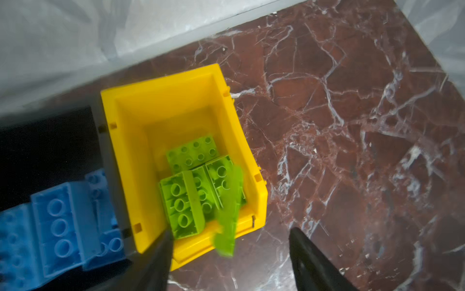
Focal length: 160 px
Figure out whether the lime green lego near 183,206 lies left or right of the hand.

left

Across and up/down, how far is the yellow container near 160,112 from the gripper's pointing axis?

left 9.1 cm and up 2.8 cm

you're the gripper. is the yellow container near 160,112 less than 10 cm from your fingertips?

no

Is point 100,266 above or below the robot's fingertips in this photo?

below

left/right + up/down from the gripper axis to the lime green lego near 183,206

left 5.5 cm and down 5.6 cm

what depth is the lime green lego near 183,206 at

approx. 18.7 cm

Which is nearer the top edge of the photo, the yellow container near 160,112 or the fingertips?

the yellow container near 160,112

